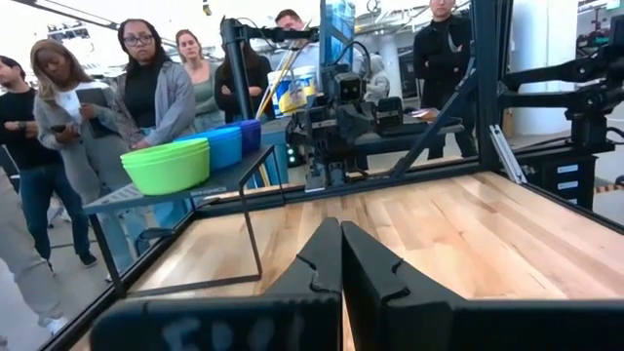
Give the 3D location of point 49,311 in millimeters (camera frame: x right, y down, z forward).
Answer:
(-1525, 763, 1793)

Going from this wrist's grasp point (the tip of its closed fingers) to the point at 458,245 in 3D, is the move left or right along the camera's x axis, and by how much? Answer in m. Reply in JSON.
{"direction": "right", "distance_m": 0.234}

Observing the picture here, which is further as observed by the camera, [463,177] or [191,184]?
[463,177]

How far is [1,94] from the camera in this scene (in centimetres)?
203.3

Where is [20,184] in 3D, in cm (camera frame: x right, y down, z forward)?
(-199.2, 4.1, 211.7)

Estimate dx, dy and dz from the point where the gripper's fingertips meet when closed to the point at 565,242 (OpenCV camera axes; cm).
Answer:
(38.1, 8.0, 37.8)

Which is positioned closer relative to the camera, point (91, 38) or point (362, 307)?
point (362, 307)

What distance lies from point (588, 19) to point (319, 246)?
4.537 m

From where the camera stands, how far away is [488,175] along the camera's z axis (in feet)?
2.649

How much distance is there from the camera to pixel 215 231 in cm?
78.2

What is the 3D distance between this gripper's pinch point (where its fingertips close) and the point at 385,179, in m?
0.783

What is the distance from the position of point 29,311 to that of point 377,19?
3917 mm

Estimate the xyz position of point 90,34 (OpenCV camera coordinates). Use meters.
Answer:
(-2.504, -1.606, 3.479)

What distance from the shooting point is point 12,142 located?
6.672 ft

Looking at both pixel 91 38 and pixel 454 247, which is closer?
pixel 454 247

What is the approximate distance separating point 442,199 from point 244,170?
441mm

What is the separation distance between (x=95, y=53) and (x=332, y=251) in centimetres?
450.0

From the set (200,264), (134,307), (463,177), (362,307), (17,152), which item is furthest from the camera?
(17,152)

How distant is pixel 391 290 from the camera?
0.062 metres

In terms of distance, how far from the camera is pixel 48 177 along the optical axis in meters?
2.186

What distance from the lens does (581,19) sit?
3.241 metres

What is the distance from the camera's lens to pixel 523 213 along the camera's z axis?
596 millimetres

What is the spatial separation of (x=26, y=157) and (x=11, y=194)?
27.48 inches

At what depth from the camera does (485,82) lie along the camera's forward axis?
0.810 meters

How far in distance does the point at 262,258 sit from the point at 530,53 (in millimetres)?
4068

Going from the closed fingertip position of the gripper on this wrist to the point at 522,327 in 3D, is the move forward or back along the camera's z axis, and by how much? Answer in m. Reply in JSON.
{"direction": "back", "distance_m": 0.073}

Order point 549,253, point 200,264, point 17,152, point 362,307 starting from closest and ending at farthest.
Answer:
point 362,307, point 549,253, point 200,264, point 17,152
